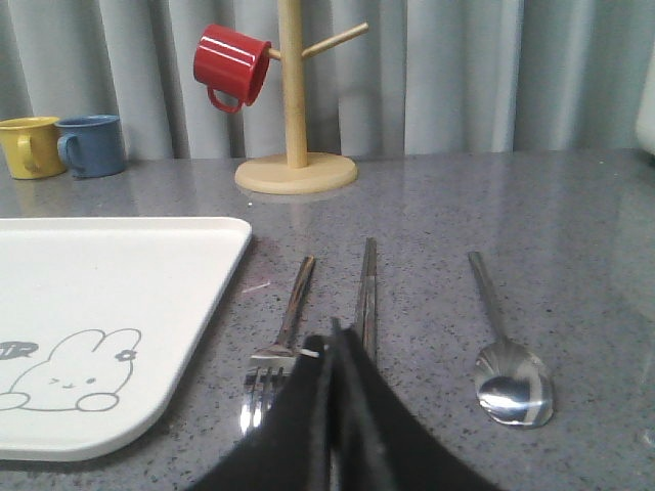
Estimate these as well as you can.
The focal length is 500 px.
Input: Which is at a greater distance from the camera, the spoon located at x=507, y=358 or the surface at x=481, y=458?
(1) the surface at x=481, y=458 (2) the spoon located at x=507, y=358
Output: 2
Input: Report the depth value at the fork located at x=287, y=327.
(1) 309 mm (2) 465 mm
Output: 1
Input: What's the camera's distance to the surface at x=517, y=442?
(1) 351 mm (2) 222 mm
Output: 2
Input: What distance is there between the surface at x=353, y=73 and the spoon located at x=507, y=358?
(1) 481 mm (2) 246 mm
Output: 1
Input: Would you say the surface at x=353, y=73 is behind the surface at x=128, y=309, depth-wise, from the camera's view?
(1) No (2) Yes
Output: 2
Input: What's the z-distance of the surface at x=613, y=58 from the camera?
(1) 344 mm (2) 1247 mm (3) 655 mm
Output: 3
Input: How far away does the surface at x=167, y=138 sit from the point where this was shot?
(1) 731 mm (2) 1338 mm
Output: 1
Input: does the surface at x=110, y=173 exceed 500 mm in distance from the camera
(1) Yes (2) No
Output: 1
